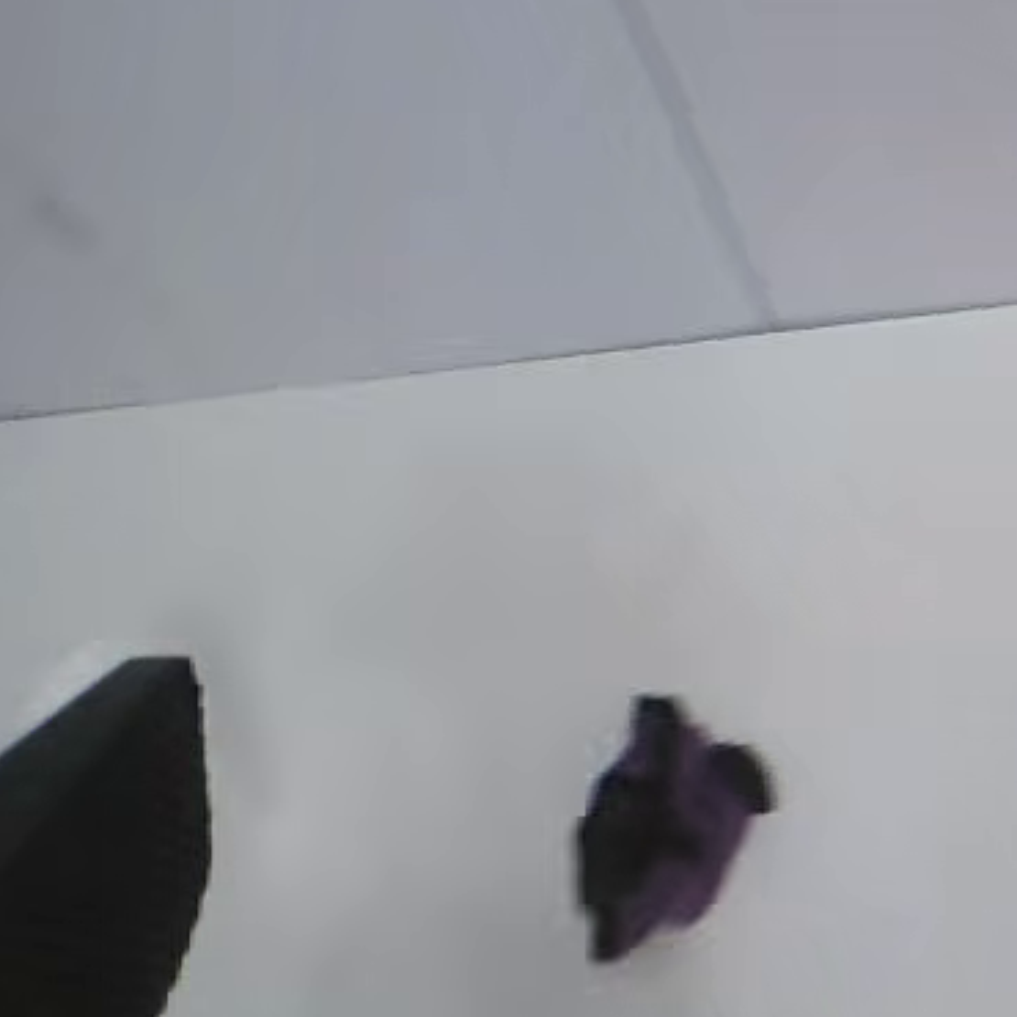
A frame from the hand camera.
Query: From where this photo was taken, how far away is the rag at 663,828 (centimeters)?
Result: 60.3
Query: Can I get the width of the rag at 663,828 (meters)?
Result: 0.070
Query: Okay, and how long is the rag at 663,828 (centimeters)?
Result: 10.6
